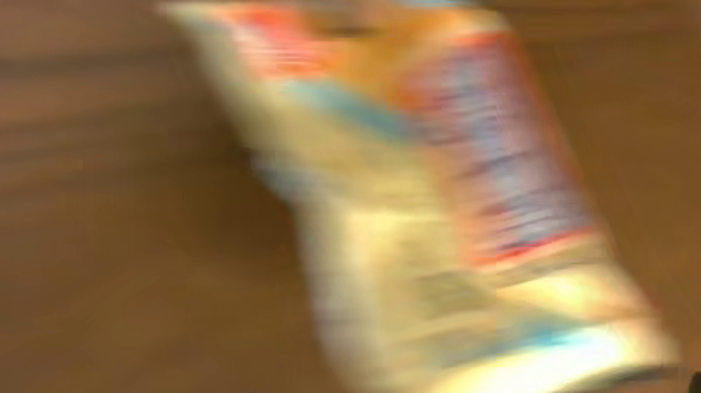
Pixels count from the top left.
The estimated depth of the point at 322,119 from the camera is 20 cm.
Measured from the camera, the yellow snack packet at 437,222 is 20 cm away.
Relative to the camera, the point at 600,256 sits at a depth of 26 cm.
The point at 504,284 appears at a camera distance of 20 cm.
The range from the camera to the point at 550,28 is 30 cm.
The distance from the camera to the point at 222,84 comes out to 26 cm.
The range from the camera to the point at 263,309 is 23 cm.
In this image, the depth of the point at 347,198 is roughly 20 cm.
